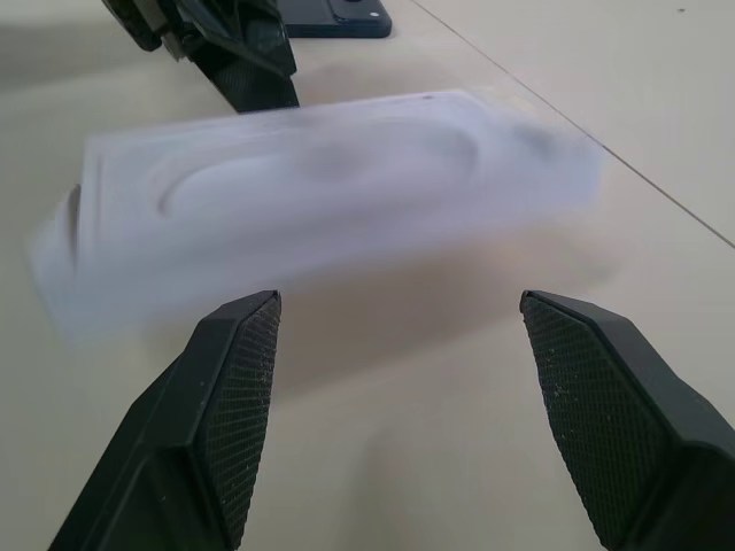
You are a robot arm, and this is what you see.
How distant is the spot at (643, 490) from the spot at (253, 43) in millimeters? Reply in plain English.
The actual distance between the spot at (253, 43) and the spot at (643, 490) is close to 194 millimeters.
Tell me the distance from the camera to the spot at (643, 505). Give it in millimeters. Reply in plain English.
The picture puts the spot at (643, 505) at a depth of 61 millimeters.
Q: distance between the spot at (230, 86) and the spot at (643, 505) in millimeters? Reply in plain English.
As the crow flies, the spot at (230, 86) to the spot at (643, 505) is 199 millimeters.
